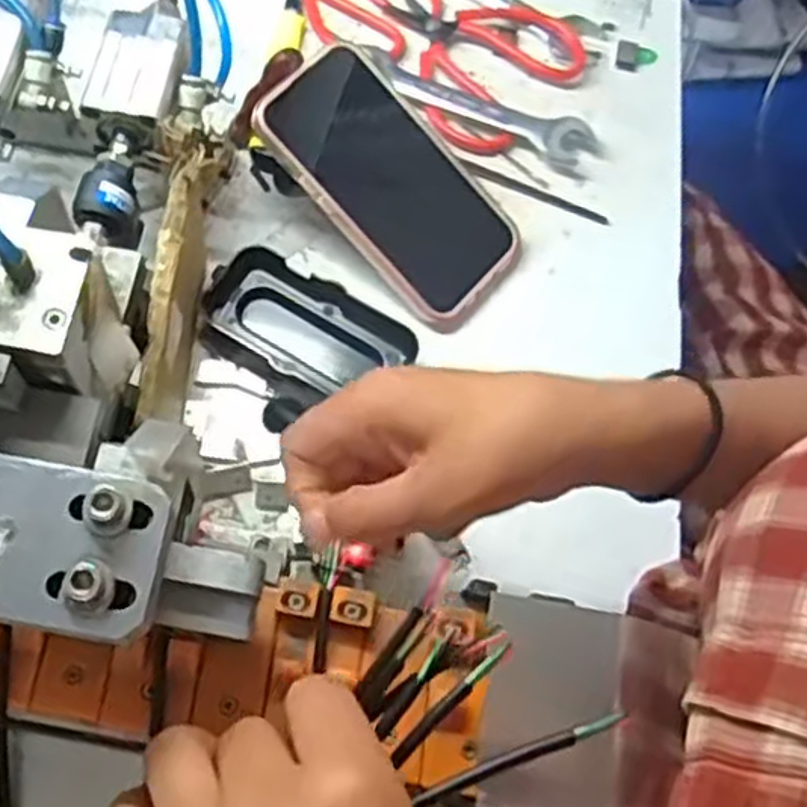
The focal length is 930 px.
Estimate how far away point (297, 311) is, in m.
0.466
